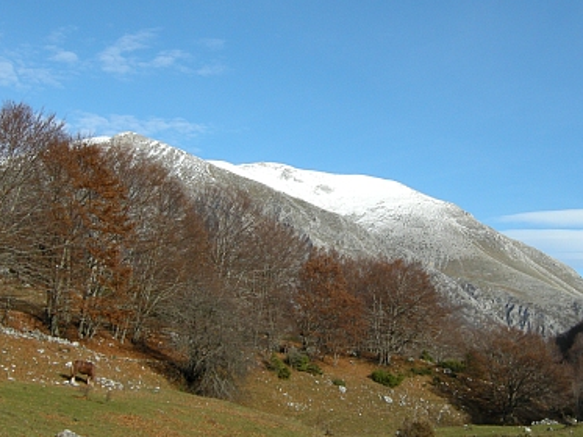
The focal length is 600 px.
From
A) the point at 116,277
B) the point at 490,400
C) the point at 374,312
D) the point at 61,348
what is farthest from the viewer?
the point at 374,312

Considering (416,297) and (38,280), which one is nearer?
(38,280)

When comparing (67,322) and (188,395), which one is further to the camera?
(67,322)

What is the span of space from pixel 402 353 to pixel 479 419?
1871 centimetres

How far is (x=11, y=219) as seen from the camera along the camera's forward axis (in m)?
42.1

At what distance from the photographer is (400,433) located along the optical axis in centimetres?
3574

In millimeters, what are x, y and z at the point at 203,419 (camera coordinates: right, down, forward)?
(-4543, 10478, 31494)

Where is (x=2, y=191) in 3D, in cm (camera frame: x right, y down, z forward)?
(-1912, -180, 4058)

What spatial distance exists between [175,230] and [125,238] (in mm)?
7024

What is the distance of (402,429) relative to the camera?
35.9 meters

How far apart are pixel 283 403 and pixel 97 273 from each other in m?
18.3

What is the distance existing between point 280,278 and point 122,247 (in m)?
26.0

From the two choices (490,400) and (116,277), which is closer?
(116,277)

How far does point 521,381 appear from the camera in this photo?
61059 millimetres

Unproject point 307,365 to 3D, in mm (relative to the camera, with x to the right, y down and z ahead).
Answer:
(1600, 14870, 60377)

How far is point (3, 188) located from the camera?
133 feet

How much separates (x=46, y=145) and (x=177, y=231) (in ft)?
47.0

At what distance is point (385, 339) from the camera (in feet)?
248

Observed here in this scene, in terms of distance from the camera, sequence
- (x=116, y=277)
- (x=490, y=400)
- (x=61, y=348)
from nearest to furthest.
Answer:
1. (x=61, y=348)
2. (x=116, y=277)
3. (x=490, y=400)

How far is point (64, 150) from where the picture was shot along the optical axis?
4436cm

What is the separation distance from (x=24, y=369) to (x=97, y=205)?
15416mm

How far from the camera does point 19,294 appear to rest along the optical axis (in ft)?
169

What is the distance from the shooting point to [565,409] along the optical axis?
2404 inches
